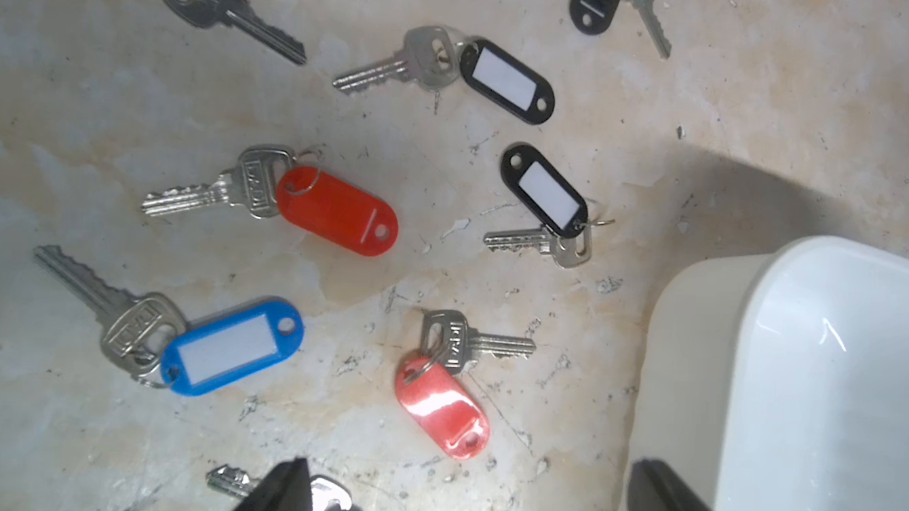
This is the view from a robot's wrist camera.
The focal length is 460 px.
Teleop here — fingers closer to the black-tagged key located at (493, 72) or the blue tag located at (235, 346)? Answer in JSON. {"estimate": "blue tag"}
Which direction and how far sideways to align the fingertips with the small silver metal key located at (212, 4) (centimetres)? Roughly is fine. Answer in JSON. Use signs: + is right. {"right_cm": -10}
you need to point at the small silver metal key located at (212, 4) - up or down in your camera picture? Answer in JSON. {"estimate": "up"}
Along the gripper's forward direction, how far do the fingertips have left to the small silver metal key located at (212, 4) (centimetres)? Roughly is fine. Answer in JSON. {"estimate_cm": 12}
